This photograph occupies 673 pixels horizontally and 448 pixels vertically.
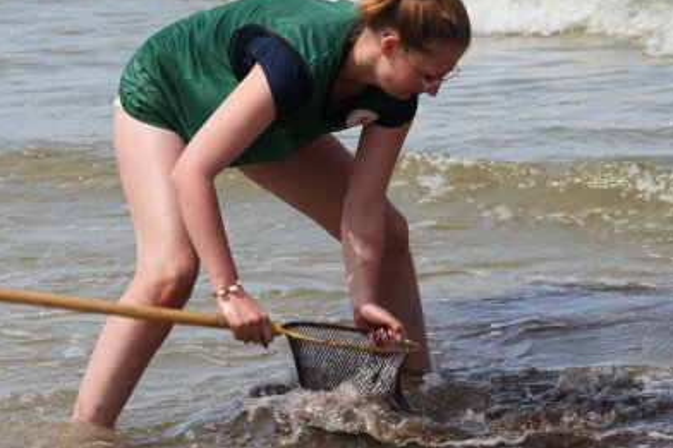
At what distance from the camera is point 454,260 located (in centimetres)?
1289

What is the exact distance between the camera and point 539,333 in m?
11.3

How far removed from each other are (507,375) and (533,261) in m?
2.20

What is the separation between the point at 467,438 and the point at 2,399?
1458 mm

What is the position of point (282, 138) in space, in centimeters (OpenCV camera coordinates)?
(-13, -20, 908)

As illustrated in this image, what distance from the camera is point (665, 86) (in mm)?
17602

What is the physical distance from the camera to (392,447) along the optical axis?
9548 millimetres

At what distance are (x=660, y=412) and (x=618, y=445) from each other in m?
0.46

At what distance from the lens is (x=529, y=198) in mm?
13983

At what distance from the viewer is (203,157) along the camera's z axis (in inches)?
340

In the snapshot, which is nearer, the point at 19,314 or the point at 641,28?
the point at 19,314

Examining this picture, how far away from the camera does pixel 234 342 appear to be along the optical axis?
1142 centimetres

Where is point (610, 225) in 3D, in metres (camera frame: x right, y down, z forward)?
(0.96, 0.01, 13.43)

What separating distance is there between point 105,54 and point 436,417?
10.2m

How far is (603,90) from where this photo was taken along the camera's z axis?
17.5m

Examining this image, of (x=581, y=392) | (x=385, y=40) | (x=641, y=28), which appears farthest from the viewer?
(x=641, y=28)

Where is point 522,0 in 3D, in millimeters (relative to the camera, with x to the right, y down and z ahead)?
(1057, -1267, 21621)

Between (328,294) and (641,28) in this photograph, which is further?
(641,28)

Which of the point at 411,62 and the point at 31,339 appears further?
the point at 31,339

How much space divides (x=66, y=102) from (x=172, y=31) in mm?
8054

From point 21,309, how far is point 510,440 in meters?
2.99

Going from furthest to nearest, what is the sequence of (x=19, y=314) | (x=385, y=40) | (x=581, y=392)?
(x=19, y=314)
(x=581, y=392)
(x=385, y=40)

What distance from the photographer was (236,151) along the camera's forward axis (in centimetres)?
864
